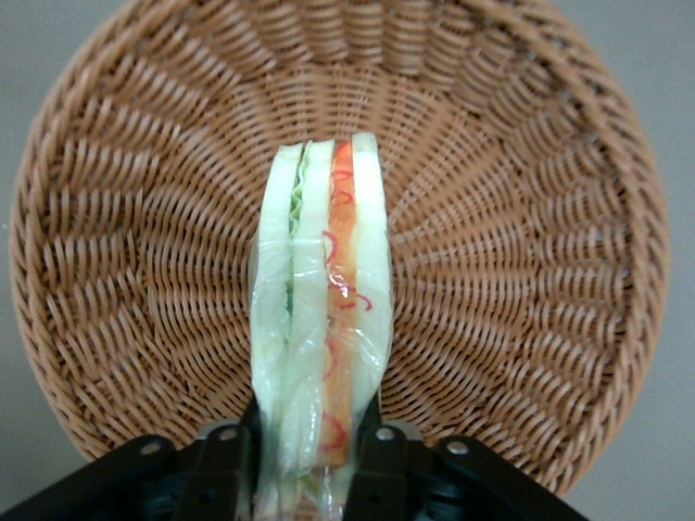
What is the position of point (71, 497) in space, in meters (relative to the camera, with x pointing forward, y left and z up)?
(0.091, 0.061, -0.050)

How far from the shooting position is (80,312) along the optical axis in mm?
209

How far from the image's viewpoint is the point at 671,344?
0.785 feet

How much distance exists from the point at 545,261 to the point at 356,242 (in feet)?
0.39

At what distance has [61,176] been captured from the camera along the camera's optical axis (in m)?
0.19

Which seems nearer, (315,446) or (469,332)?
(315,446)

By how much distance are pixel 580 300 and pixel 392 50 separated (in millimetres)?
149

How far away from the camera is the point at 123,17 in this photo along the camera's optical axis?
0.17 metres

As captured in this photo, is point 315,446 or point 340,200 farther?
point 340,200

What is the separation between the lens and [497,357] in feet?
0.74

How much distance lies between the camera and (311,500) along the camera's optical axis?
4.88 inches

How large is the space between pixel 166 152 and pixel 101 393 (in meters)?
0.13

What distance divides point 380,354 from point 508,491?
0.06 m

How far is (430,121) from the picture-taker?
211 millimetres

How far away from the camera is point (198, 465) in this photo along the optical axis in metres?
0.10

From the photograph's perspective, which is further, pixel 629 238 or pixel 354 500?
pixel 629 238

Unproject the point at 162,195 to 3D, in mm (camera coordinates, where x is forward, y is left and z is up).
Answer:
(222, 100, 37)

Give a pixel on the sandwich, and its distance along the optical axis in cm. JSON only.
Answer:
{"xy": [323, 316], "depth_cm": 14.1}
